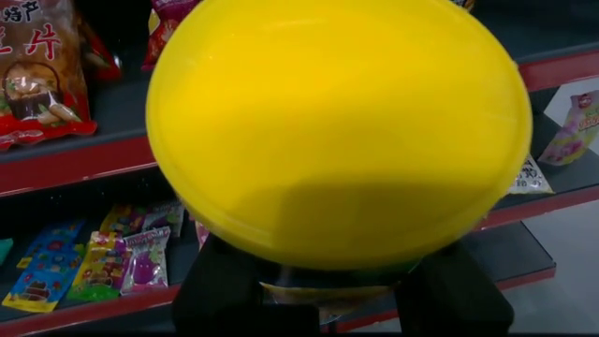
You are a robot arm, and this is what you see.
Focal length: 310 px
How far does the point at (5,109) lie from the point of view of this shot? 37.5 cm.
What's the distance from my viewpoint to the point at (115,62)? 50.0 cm.
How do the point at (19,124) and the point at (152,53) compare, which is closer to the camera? The point at (19,124).
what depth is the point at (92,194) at 86.4 cm.
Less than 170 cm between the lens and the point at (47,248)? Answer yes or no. Yes.
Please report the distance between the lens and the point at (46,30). 39.6 cm.
